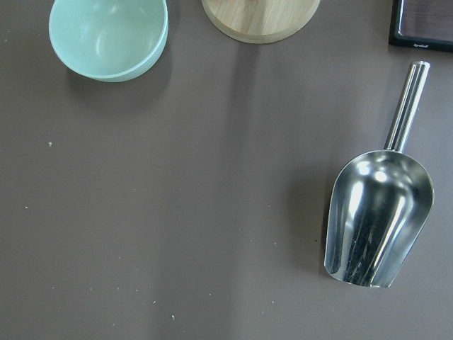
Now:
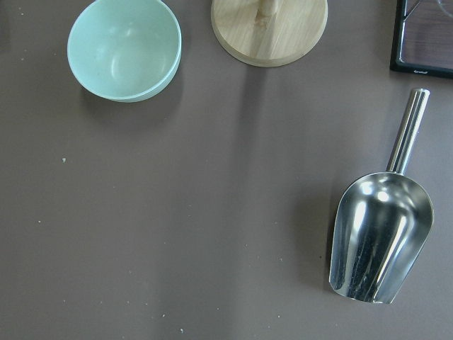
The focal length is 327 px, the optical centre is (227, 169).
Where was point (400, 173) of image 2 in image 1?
[399, 151]
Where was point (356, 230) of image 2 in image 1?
[352, 212]
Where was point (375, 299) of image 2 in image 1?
[372, 283]
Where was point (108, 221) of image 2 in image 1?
[96, 206]
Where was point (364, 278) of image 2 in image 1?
[360, 262]
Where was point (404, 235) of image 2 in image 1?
[403, 216]
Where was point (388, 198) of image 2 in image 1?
[386, 178]
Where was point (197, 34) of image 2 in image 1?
[185, 10]
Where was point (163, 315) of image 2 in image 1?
[154, 302]
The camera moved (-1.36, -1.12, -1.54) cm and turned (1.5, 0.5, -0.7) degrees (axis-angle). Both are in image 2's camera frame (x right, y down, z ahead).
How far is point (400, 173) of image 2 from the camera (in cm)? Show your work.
Match in image 1: (399, 151)
Lens distortion: small
With the camera's turn undone = (399, 151) rotated by (-1.5, -0.5, 0.7) degrees = (395, 162)
Parallax in y = 162 - 173 = -11 px
Pixels from centre = 162 - 169 = -7 px
Depth = (focal length * move down - pixels from centre * move ahead) / parallax = (327 * (-1.12) - (-7) * (-1.54)) / (-11) = (-366.24 - 10.78) / (-11) = -377.02 / (-11) = 34.3 cm
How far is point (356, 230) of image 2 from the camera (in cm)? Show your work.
Match in image 1: (352, 212)
Lens distortion: small
With the camera's turn undone = (352, 212) rotated by (-1.5, -0.5, 0.7) degrees = (349, 222)
Parallax in y = 222 - 230 = -8 px, too small to triangulate
Depth by eye: about 36.1 cm
